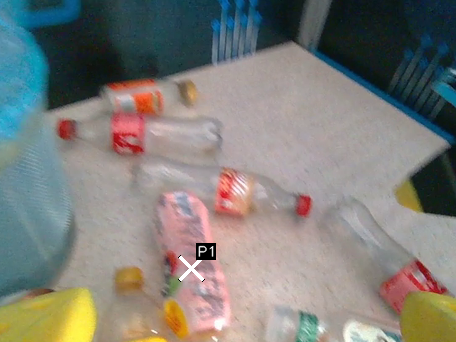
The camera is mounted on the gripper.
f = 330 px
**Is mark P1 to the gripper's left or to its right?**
left

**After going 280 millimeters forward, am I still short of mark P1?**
no

